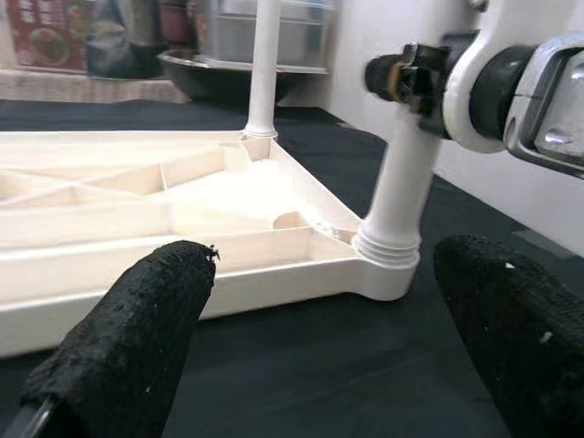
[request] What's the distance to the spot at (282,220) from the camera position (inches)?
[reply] Maybe 12.6in.
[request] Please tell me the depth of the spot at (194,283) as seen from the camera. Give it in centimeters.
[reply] That's 8.7cm.
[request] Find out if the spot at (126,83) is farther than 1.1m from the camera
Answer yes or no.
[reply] no
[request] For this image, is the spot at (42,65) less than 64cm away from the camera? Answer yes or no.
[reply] no
